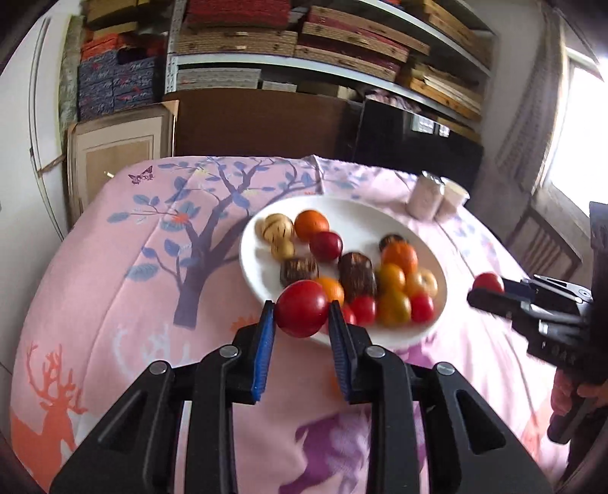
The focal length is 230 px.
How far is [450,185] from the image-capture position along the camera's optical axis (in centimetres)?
40.7

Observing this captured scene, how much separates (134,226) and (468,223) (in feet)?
2.18

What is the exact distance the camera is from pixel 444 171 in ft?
3.78

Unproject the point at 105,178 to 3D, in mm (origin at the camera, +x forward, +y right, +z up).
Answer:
(779, -924, 340)

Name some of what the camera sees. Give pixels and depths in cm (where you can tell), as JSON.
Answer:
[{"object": "red tomato", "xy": [302, 309], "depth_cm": 11.2}, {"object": "white plate", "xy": [353, 213], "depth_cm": 35.3}, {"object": "cardboard box", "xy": [117, 76]}]

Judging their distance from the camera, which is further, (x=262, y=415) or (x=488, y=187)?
(x=488, y=187)

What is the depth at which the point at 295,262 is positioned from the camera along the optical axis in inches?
9.40

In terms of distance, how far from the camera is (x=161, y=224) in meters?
0.29

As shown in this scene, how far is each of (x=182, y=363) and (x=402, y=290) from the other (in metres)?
0.23

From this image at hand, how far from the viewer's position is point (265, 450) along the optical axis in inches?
4.88

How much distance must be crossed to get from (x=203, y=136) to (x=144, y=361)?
100.9cm

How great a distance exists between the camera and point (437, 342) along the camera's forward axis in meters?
0.22

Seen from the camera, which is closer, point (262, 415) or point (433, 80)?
point (262, 415)

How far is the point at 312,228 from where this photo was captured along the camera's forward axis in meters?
0.28

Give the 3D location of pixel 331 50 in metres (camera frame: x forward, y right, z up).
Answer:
(0.782, 0.141, 0.931)

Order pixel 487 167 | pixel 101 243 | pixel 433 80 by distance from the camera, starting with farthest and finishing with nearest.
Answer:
pixel 487 167
pixel 433 80
pixel 101 243

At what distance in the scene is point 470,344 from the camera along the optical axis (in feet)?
0.71

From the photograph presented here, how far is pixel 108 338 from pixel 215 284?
130 millimetres
